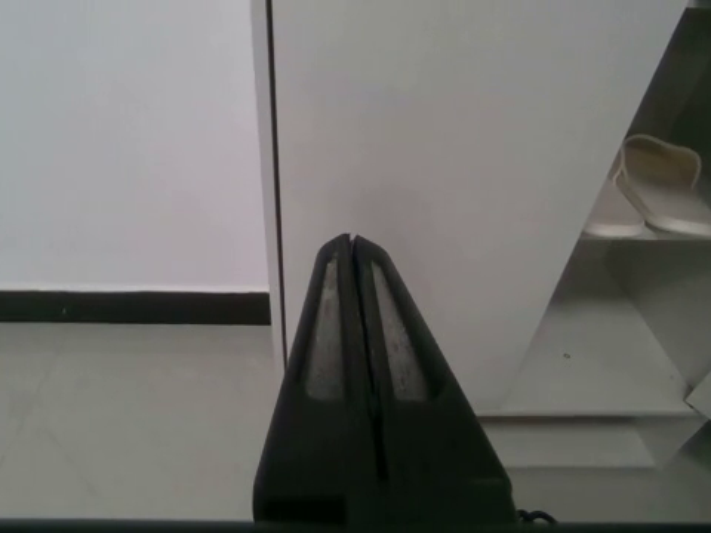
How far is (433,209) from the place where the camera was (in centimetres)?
33.5

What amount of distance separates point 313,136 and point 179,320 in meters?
0.508

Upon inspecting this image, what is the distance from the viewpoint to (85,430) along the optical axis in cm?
58.1

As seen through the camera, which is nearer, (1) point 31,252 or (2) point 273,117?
(2) point 273,117

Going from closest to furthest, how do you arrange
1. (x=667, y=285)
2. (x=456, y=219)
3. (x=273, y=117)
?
1. (x=273, y=117)
2. (x=456, y=219)
3. (x=667, y=285)

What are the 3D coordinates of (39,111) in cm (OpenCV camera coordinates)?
(-35.1, -17.2, 50.7)

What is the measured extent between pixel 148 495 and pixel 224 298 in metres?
0.273

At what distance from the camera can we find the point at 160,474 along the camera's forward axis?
0.550 meters

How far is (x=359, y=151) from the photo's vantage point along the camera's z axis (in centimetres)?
30.0

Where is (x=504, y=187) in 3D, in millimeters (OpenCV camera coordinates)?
(97, -52, 330)

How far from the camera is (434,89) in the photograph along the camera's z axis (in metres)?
0.282

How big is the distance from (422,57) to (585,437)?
1.766 feet

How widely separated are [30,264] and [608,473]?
80.2cm

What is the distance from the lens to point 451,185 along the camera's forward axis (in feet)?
1.065

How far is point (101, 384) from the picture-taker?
2.077 ft

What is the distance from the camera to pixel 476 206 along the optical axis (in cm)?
33.8

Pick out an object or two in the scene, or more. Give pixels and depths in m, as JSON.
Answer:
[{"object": "white slippers", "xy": [661, 185], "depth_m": 0.480}]

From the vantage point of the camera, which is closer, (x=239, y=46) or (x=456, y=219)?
(x=456, y=219)
